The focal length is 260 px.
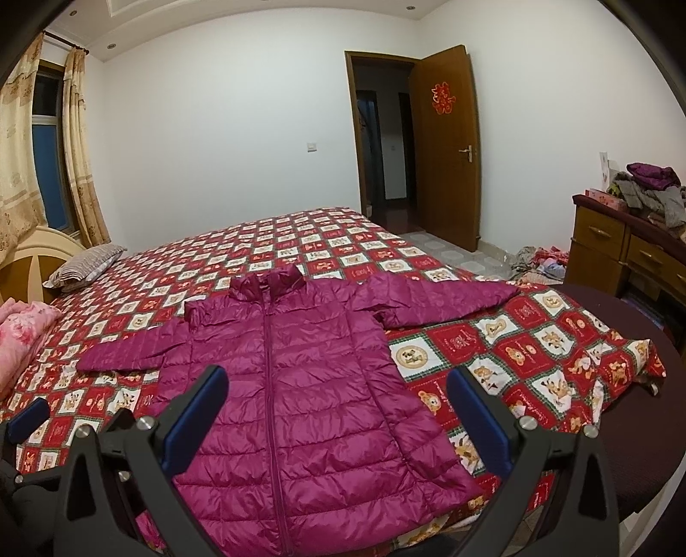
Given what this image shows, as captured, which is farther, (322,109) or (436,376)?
(322,109)

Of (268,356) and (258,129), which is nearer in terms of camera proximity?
(268,356)

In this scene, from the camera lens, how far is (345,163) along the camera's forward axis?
7.241 ft

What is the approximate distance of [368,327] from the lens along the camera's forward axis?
0.360 meters

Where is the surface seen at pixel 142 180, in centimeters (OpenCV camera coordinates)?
(-161.6, -97.1, 161.9)

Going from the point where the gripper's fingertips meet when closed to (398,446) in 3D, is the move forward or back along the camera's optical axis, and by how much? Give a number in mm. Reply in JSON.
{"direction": "forward", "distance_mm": 99}

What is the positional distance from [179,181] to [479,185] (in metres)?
2.527

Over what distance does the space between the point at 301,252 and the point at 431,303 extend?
547 millimetres

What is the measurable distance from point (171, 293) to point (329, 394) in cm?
69.9

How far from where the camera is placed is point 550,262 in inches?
48.07

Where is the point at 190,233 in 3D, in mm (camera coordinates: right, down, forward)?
(-1242, -540, 1974)

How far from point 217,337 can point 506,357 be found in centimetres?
45.8

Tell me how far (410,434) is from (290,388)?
0.455ft

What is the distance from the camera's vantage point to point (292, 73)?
1.686 meters

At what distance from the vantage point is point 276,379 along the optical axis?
29.6 centimetres

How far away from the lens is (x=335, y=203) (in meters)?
2.328

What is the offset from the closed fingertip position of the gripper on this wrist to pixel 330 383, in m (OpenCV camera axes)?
(-0.008, 0.058, 0.153)

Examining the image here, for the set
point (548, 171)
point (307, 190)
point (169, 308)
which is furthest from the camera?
point (307, 190)

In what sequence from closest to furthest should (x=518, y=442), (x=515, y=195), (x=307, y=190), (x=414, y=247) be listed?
(x=518, y=442) → (x=414, y=247) → (x=515, y=195) → (x=307, y=190)

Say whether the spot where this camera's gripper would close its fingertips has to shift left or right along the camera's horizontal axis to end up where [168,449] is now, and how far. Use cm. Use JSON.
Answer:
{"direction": "left", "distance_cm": 6.9}

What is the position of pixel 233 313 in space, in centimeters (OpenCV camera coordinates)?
(-18.6, 2.9, 45.7)

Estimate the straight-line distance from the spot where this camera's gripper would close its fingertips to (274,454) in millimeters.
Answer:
153

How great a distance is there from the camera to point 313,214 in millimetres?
1380

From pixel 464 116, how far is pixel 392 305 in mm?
2248

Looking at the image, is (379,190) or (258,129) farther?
(379,190)

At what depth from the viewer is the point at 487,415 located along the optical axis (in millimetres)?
81

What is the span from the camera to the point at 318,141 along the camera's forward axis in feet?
6.698
